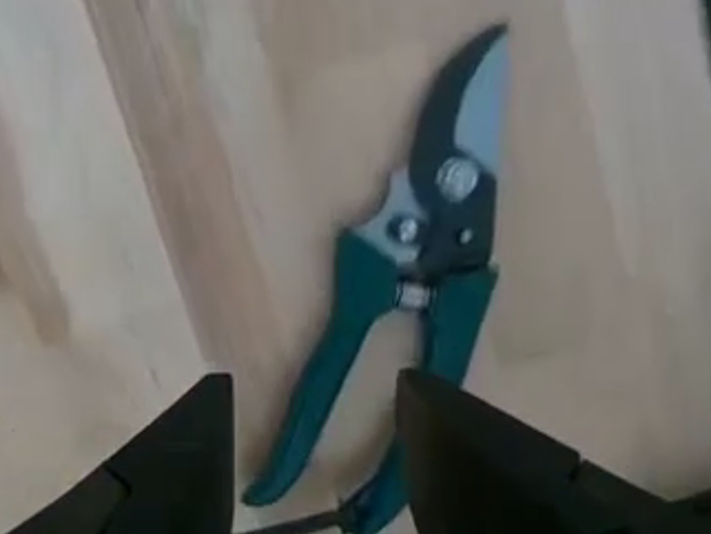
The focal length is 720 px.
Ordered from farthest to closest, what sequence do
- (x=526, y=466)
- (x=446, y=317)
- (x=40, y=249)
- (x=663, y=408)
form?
(x=663, y=408) → (x=446, y=317) → (x=40, y=249) → (x=526, y=466)

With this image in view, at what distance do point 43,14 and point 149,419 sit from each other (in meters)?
0.132

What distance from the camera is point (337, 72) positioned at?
0.228 m

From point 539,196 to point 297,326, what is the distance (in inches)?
3.60

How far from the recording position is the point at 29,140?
20.8 cm

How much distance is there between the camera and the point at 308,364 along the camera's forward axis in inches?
9.28

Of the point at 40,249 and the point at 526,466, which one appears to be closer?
the point at 526,466

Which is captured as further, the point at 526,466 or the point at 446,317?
the point at 446,317

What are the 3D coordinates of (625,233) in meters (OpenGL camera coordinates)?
(0.090, 0.011, -0.261)

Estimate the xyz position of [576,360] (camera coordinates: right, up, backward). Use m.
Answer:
(0.076, -0.033, -0.265)

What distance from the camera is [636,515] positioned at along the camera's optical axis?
68 millimetres

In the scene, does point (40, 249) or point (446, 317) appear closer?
point (40, 249)

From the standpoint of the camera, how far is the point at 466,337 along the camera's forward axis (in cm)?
23.9

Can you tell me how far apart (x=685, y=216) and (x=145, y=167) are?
0.184 m

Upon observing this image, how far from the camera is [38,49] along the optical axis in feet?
0.670

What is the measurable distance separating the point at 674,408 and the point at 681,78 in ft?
0.380

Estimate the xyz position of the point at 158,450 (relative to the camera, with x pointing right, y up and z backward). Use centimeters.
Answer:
(-2.1, -2.0, -7.5)

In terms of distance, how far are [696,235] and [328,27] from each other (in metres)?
0.147

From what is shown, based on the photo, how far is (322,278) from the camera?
0.780ft

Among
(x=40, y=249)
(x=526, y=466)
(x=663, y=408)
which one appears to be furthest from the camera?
(x=663, y=408)

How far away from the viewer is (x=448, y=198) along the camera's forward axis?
0.232 m

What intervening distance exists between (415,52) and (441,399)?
16.2 centimetres

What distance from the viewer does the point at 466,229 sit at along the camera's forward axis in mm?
236
